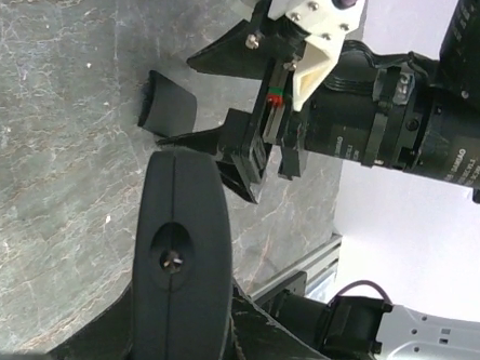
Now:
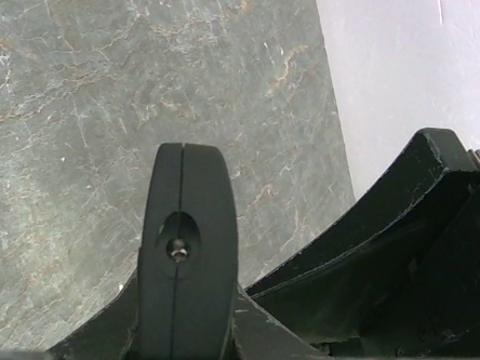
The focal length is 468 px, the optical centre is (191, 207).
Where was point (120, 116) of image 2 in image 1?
[158, 35]
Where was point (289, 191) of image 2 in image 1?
hidden
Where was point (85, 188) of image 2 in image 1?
[102, 104]
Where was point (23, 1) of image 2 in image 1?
out of view
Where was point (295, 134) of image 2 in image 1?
hidden
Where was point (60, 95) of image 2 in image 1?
out of view
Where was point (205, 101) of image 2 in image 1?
hidden
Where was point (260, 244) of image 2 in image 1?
[245, 209]
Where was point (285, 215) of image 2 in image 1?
[276, 187]
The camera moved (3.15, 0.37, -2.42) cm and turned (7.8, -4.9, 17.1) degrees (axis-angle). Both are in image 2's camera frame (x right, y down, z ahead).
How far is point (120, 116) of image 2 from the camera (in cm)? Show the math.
Match in image 1: (158, 35)
Lens distortion: small
Without the rotation = (158, 35) rotated by (-7.8, 4.9, -17.1) degrees = (160, 115)
Shift in x = 160 - 120 = 40 px
Pixels from centre = 160 - 191 = -31 px
Depth = (focal length * move right - pixels from centre * move ahead) / shift = (468 * 3.15 - (-31) * (-2.42)) / 40 = (1474.2 - 75.02) / 40 = 1399.18 / 40 = 35.0 cm
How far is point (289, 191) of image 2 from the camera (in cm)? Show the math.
Match in image 1: hidden, so can't triangulate
Depth by eye: about 57.1 cm
